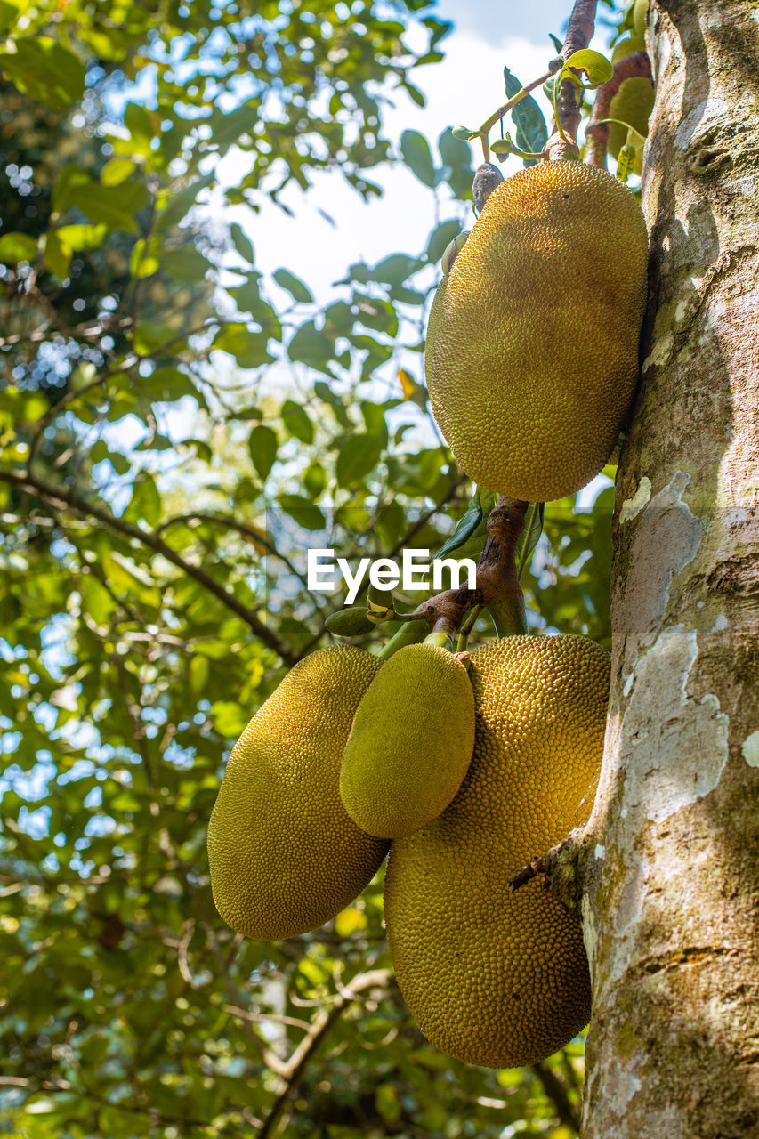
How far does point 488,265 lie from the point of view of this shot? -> 1221 mm
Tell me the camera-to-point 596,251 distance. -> 1178 mm
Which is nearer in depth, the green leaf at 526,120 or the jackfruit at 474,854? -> The jackfruit
